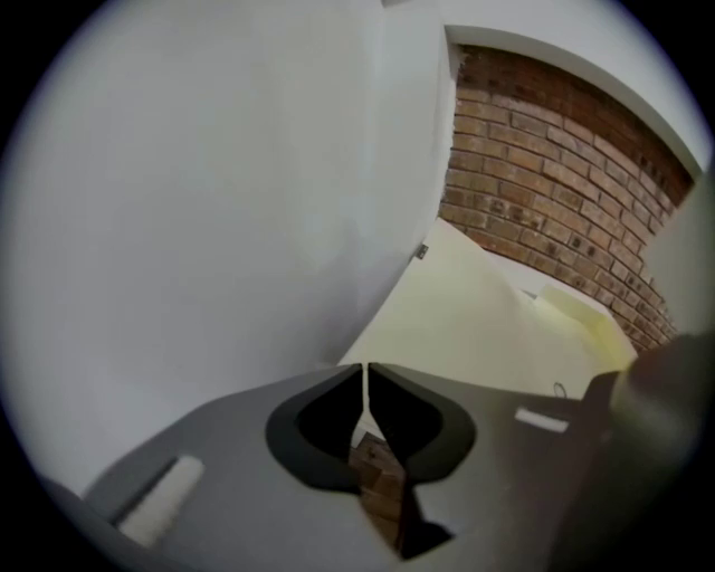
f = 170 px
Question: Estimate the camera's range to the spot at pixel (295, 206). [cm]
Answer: The depth is 14.0 cm.

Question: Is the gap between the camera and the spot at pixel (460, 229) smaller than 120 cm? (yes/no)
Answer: yes

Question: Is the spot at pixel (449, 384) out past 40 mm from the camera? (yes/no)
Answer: yes

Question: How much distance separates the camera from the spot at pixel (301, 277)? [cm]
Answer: About 17.7 cm.

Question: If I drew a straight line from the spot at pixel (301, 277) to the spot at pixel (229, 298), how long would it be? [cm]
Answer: About 7.5 cm apart.

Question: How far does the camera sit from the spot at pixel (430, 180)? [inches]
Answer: Around 14.9 in.

